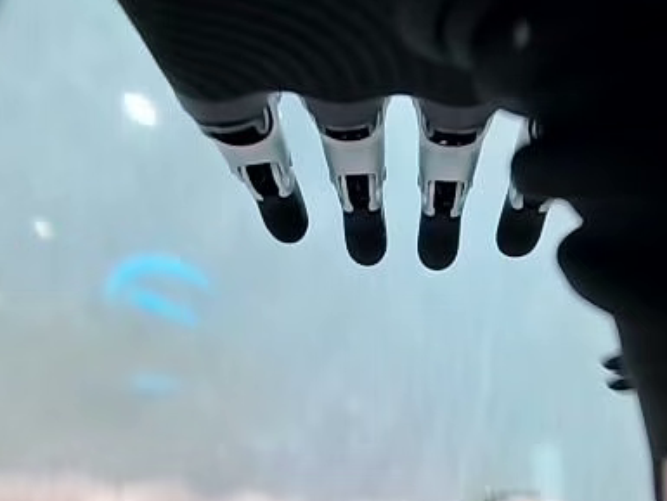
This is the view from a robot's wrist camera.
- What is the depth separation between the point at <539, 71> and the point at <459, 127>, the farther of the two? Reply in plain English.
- Roughly 58 millimeters farther from the camera.
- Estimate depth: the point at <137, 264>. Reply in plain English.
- It's 199 millimeters away.
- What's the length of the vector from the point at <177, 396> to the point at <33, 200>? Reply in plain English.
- Approximately 77 millimeters.
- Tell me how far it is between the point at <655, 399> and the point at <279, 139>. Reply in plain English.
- My estimate is 106 millimeters.
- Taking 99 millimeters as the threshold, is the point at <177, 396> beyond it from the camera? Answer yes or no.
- Yes
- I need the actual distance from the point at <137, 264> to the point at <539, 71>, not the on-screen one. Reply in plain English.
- That's roughly 165 millimeters.
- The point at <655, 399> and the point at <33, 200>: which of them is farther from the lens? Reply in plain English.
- I think the point at <33, 200>.
